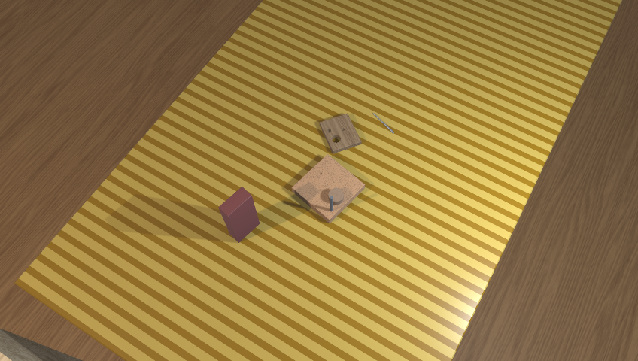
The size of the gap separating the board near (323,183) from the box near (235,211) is 0.086 meters.
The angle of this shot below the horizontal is 63 degrees.
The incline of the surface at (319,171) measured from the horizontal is 1 degree.
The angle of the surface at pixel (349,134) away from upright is 90 degrees.
